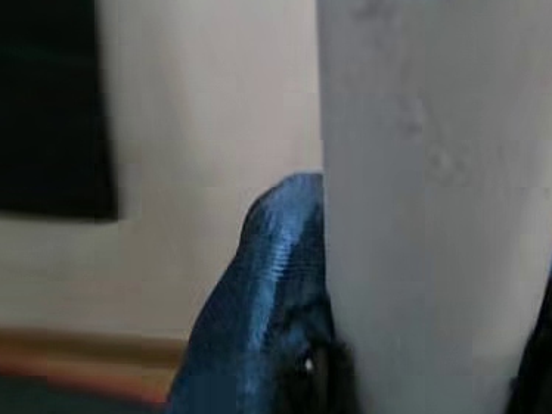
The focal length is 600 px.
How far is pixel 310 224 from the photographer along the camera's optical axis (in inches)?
2.83

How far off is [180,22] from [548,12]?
1.446ft

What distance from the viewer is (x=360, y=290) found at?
0.200 feet

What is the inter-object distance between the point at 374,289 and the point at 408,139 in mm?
15

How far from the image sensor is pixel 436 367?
0.061 m

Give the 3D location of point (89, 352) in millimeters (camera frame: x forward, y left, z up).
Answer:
(861, 251, -196)

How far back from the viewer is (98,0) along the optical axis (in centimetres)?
43.4

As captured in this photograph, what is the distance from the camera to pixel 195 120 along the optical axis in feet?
1.712

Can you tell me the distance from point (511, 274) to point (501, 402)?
19mm

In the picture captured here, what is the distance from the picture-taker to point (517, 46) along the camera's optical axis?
5.1cm

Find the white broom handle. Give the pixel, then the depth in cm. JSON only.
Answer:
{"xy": [450, 105], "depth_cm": 5.4}

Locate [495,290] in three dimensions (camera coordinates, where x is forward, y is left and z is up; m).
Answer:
(0.056, -0.021, -0.008)

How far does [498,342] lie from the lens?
0.060 m

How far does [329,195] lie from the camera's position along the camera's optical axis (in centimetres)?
6.0
